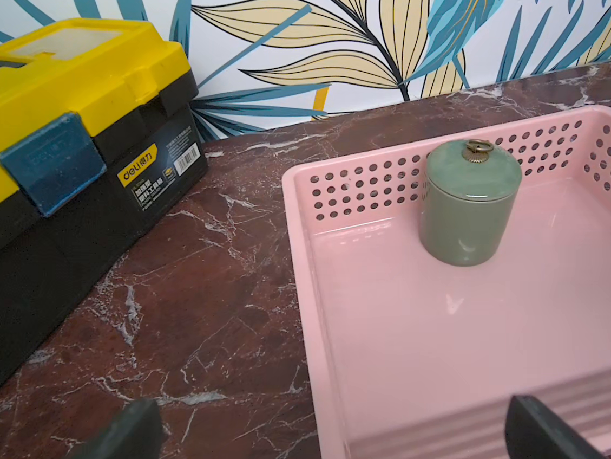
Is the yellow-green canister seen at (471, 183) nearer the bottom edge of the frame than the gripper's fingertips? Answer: No.
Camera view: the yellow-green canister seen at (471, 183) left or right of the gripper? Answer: With respect to the fingers, the yellow-green canister seen at (471, 183) is located on the right.
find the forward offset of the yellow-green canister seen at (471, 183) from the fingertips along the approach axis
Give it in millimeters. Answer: Counting only the direction the gripper points, the yellow-green canister seen at (471, 183) is ahead of the jaw tips by 212 millimeters.
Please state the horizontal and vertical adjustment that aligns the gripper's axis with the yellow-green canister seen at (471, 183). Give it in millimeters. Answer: The alignment correction needed for the yellow-green canister seen at (471, 183) in the tool frame is 115 millimeters right and 32 millimeters down.
